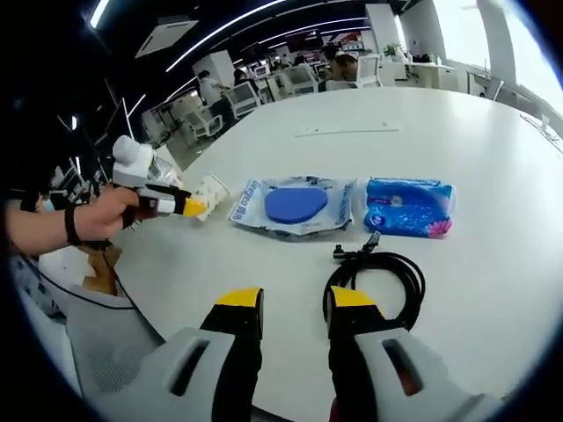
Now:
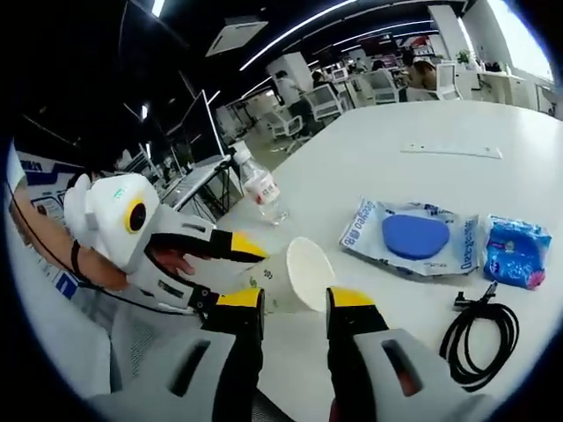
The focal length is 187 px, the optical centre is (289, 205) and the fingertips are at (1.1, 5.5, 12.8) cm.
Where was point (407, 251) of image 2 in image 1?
[286, 217]
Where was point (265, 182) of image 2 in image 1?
[169, 176]
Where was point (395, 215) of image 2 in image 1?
[277, 190]
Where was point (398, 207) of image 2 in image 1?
[280, 183]
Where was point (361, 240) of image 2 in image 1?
[247, 214]
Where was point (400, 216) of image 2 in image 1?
[282, 190]
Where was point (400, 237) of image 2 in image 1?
[280, 207]
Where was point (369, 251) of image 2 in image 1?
[251, 222]
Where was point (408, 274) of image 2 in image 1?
[286, 236]
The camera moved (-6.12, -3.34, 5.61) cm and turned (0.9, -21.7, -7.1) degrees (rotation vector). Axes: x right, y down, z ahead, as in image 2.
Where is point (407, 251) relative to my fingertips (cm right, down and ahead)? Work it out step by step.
Same point in image 1: (286, 217)
Lens distortion: too large to triangulate
Depth ≈ 20.3 cm
Right of the camera ≈ 15.4 cm
Down from the camera ≈ 5.9 cm
Offset = (right, down, depth) - fingertips = (15.4, 5.9, 20.3) - (1.1, 5.5, 12.8) = (14.3, 0.4, 7.5) cm
Between the fingers? no
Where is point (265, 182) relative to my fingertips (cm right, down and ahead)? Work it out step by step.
Same point in image 1: (169, 176)
Lens distortion: too large to triangulate
Depth ≈ 35.1 cm
Right of the camera ≈ -4.6 cm
Down from the camera ≈ -4.5 cm
Offset = (right, down, depth) - fingertips = (-4.6, -4.5, 35.1) - (1.1, 5.5, 12.8) = (-5.7, -10.0, 22.3) cm
Between the fingers? no
